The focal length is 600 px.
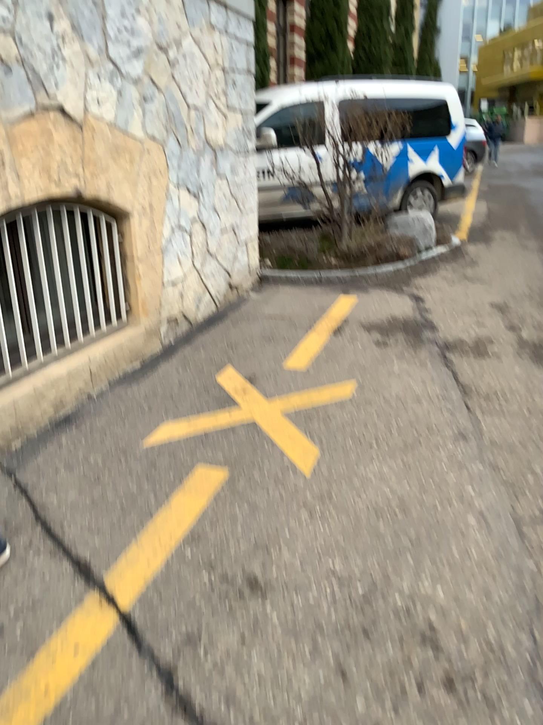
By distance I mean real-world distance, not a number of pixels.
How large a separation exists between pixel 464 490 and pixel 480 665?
882mm

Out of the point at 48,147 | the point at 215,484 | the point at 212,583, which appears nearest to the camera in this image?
the point at 212,583

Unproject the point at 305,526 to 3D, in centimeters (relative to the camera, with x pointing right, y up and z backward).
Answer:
(13, -64, -223)

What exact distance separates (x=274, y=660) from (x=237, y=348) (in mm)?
2586

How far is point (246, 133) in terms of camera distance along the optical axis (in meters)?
4.97

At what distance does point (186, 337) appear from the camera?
428 centimetres

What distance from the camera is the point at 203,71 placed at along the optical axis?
4098mm

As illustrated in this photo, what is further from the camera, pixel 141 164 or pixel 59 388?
pixel 141 164

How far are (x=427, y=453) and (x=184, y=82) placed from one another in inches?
109

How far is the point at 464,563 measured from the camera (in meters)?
2.03

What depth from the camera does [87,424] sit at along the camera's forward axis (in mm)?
2986

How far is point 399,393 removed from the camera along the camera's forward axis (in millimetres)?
3361

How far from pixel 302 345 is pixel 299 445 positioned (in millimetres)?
1509

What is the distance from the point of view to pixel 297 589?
1923mm

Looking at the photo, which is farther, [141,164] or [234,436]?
[141,164]

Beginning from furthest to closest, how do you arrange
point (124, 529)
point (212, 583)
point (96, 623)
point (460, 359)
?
point (460, 359), point (124, 529), point (212, 583), point (96, 623)

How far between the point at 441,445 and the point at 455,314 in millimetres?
2213

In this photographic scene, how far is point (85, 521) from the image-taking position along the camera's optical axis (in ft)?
7.45

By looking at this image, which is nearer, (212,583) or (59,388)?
(212,583)

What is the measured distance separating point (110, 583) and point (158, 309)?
219 centimetres

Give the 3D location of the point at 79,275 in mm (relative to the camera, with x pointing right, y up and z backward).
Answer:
(-1011, 421, -3162)

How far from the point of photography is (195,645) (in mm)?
1706

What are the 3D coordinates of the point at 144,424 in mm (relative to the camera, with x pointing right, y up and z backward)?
(-630, -350, -2986)
